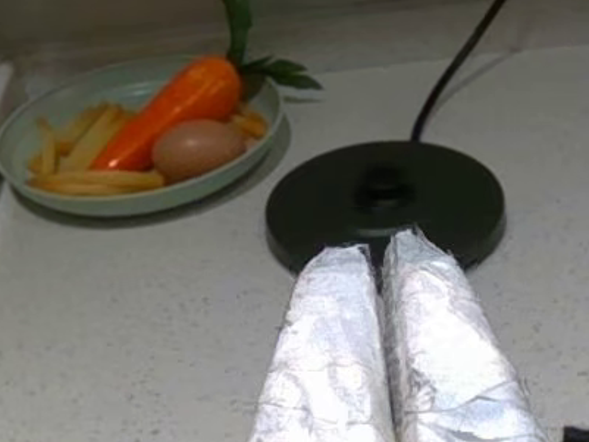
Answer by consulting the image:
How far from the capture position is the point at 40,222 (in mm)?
618

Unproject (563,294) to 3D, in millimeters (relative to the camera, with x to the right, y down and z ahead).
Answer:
(143, 40, 507)

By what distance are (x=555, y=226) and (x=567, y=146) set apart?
9.2cm

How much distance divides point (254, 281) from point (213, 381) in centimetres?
8.2

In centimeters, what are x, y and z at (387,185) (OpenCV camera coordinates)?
(5.4, -1.9, 56.0)

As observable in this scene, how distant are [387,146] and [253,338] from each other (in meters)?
0.181

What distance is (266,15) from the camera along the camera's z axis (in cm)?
74.7

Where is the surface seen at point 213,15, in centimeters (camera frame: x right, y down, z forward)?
(-6.1, -15.4, 74.6)

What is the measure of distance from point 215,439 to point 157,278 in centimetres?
13.8

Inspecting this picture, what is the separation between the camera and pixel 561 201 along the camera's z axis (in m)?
0.577

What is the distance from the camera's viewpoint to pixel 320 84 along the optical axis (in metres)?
0.736

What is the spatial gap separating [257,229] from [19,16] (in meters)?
0.285

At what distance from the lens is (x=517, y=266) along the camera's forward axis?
0.530 metres

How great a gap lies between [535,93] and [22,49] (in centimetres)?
38.5

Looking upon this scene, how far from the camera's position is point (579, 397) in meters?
0.444

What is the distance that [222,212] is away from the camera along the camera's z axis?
1.987 feet

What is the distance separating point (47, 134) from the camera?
0.688m

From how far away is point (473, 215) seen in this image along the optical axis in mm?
551
